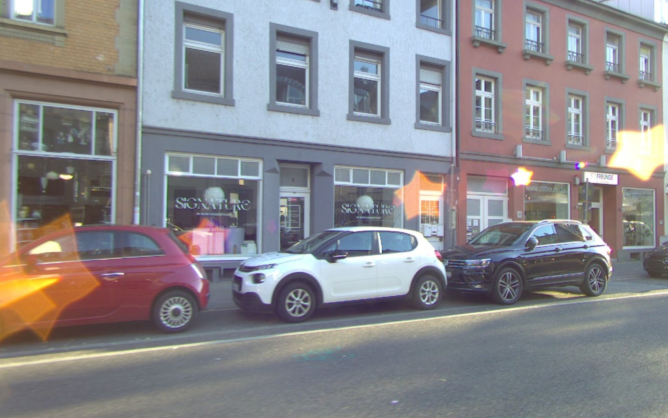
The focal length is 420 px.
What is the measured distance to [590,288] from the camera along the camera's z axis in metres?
9.26

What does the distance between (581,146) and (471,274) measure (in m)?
11.5

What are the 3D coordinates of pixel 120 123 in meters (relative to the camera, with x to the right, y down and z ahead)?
(-4.80, -1.85, 9.35)

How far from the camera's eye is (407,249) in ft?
24.7

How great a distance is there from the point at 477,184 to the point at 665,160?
11225 mm

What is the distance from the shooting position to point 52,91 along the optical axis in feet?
29.1

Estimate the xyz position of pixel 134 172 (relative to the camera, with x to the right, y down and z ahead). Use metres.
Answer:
(-4.46, -0.79, 9.34)

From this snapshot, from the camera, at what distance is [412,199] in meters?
12.8

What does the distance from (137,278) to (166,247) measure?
22.5 inches

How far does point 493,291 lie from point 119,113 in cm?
882

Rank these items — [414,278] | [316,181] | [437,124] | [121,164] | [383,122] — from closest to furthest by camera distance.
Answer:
[414,278] → [121,164] → [316,181] → [383,122] → [437,124]

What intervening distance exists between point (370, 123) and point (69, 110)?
819cm

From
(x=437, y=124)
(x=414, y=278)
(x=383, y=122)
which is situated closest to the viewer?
(x=414, y=278)

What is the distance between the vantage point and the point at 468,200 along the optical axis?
14.2m

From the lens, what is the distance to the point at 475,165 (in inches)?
548

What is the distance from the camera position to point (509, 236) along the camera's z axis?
10.6 metres

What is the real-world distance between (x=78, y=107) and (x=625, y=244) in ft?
66.2

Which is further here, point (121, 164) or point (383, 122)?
point (383, 122)

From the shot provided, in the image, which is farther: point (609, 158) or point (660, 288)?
point (609, 158)

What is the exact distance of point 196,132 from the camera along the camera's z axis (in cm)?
1004

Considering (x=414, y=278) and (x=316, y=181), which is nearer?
(x=414, y=278)

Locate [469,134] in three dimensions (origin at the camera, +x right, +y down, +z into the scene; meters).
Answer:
(4.54, -2.38, 13.88)

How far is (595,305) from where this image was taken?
25.3ft
